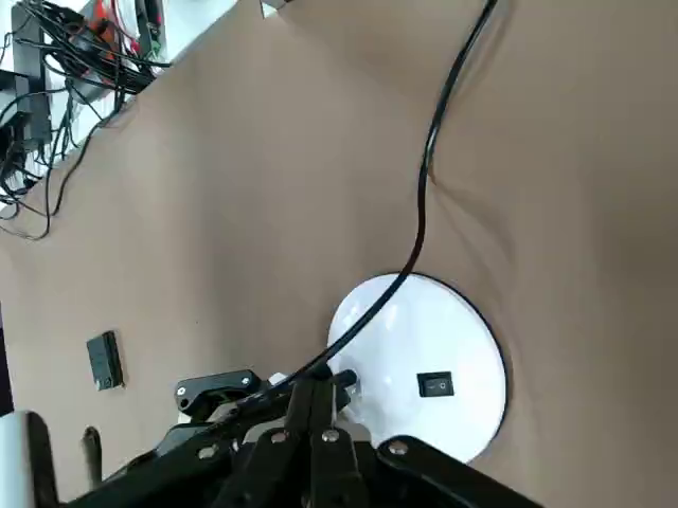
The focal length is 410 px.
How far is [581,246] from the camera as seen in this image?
225 millimetres

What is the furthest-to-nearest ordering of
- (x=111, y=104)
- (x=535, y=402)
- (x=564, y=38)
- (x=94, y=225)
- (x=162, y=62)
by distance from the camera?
(x=94, y=225)
(x=111, y=104)
(x=162, y=62)
(x=535, y=402)
(x=564, y=38)

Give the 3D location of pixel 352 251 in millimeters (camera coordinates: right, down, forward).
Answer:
(9, -4, 326)

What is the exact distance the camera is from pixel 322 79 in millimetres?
333

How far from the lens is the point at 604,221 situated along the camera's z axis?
0.714ft

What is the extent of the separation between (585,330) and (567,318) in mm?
11

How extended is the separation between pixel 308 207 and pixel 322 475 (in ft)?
0.922

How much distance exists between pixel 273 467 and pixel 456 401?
19.9 cm

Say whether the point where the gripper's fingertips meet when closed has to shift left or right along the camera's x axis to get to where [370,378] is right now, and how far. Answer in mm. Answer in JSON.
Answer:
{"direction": "right", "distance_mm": 30}

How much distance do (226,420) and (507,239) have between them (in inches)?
7.80

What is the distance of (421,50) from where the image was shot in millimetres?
277

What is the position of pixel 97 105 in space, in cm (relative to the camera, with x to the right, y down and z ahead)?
(-36.2, -22.5, 60.8)

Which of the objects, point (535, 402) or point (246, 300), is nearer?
point (535, 402)

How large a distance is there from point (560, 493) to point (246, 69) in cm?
41.7

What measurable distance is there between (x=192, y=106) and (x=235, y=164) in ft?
0.341

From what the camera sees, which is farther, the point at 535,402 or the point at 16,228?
the point at 16,228

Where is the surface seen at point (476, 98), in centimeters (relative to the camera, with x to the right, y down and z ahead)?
(8.5, -9.9, 25.6)

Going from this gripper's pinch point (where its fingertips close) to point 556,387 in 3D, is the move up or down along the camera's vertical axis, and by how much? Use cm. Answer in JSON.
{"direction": "down", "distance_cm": 2.3}

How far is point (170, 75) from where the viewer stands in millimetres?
478

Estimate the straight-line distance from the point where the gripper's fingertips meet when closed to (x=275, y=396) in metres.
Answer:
0.104

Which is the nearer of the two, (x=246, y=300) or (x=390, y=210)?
(x=390, y=210)

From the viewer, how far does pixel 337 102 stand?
0.325 m

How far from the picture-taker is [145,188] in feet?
1.745

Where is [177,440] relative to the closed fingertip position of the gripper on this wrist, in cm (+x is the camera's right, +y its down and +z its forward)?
(-8.9, 5.6, 8.8)

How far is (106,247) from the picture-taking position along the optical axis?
24.57 inches

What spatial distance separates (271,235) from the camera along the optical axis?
38.5 centimetres

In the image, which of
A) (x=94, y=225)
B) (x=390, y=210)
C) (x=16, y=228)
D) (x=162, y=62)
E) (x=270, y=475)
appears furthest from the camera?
(x=16, y=228)
